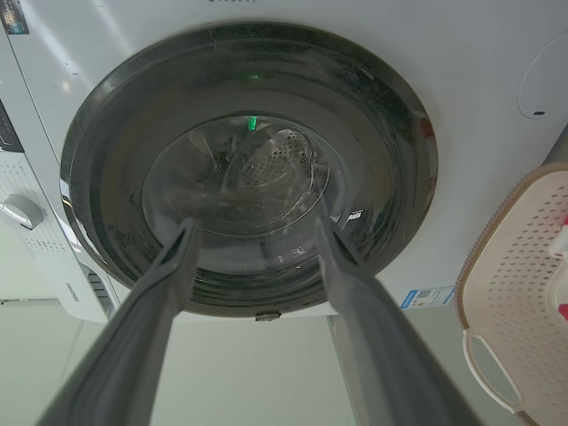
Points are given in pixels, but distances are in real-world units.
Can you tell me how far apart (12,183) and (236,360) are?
110.3 centimetres

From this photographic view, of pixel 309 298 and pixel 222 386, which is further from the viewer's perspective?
pixel 222 386

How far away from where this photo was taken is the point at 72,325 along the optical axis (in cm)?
110.6

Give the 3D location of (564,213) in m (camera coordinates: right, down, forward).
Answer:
(0.365, 0.001, 0.406)

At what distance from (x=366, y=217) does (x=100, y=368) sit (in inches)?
16.59

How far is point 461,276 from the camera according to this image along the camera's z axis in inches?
19.29

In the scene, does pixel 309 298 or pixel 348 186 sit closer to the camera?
pixel 348 186

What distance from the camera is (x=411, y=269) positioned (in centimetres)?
58.3

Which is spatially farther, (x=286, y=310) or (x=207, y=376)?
(x=207, y=376)

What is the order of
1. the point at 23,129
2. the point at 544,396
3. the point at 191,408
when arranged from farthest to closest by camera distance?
1. the point at 191,408
2. the point at 544,396
3. the point at 23,129

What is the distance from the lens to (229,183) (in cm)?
45.1

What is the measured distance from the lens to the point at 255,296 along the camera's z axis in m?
0.54

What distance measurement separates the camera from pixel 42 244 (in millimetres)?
433

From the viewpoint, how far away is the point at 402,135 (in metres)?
0.36

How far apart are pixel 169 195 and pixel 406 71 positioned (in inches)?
13.62

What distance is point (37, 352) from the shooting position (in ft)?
3.36

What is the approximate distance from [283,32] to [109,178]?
10.05 inches

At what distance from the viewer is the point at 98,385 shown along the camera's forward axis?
57 millimetres

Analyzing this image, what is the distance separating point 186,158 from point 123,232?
0.14 meters

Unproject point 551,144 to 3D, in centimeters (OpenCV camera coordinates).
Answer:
(39.7, -10.2, 46.1)

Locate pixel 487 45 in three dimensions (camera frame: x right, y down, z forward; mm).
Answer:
(236, -194, 353)

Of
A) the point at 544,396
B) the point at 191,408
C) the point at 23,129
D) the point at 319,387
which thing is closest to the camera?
the point at 23,129

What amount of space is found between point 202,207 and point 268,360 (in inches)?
41.30
